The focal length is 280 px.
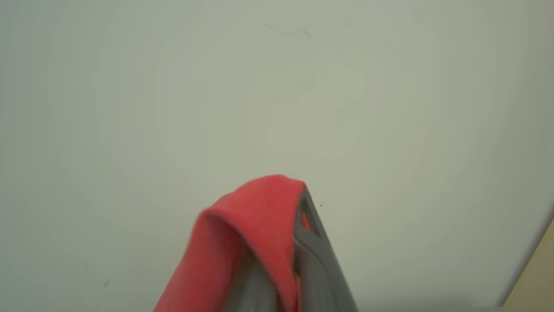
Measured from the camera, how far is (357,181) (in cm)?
52.1

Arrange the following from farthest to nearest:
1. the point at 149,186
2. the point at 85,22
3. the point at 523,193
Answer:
the point at 523,193, the point at 149,186, the point at 85,22

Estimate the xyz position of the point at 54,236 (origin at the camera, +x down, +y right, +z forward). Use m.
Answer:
(0.130, -0.361, 0.445)

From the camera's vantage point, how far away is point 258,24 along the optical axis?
42.2 cm

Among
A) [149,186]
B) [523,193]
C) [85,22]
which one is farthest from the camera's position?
[523,193]

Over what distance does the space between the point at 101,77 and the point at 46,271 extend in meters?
0.341

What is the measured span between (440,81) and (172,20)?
45.5 centimetres

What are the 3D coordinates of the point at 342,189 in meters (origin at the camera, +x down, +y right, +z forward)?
(0.064, 0.128, 0.520)

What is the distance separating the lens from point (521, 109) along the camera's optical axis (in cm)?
54.6

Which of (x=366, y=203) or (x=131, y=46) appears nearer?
(x=131, y=46)

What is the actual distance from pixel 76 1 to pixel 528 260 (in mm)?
1150

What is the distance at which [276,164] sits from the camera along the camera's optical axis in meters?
0.484

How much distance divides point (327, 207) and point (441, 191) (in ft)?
0.878

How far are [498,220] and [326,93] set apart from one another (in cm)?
57.7

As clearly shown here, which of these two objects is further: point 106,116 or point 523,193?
point 523,193

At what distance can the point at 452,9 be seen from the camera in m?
0.457

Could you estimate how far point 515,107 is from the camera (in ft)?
1.776

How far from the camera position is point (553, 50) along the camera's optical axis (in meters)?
0.511

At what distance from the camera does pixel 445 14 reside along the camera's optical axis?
1.505ft

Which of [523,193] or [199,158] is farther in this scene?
[523,193]

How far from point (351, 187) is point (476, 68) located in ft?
1.071

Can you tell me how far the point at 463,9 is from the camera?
46.0 cm

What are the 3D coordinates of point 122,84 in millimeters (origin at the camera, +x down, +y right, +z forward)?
(-100, -217, 412)
